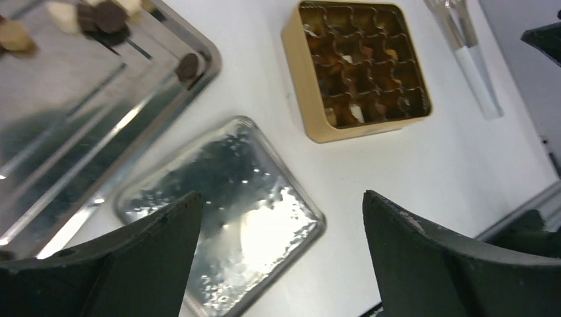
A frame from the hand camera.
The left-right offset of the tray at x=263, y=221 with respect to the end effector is 0.024 m to the left.
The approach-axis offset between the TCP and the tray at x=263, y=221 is 0.083 m.
